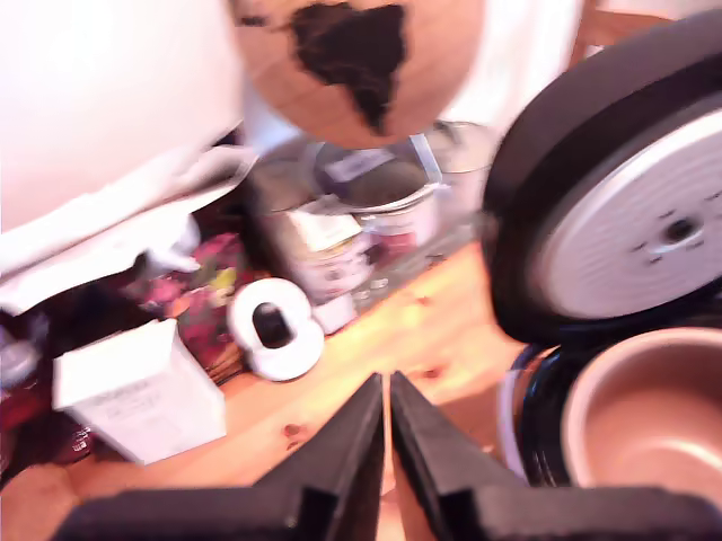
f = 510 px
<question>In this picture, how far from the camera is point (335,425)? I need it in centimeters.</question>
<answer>10.0 cm</answer>
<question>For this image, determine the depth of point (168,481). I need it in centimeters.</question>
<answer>46.3 cm</answer>
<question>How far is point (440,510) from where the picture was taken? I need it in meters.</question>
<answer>0.072 m</answer>
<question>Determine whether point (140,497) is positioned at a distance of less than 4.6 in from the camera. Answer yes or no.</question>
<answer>Yes</answer>
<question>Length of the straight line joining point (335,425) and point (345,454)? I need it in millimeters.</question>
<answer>11 mm</answer>
